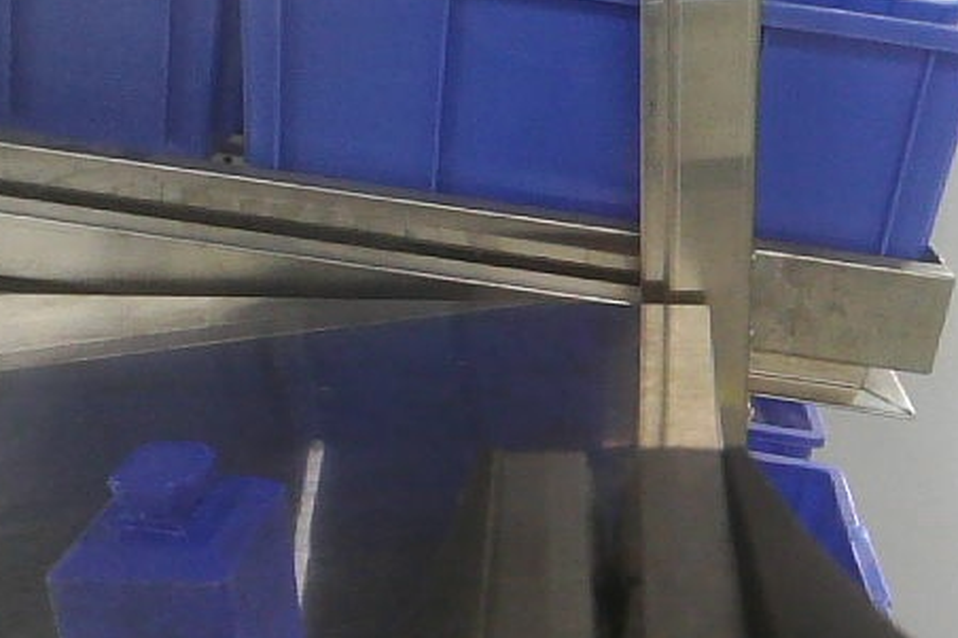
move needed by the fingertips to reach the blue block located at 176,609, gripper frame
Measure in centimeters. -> Left by 10.4 cm; down by 10.4 cm; forward by 10.4 cm.
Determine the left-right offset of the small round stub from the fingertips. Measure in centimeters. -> Left by 11.2 cm.
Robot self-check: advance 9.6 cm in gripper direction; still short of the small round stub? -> Yes.
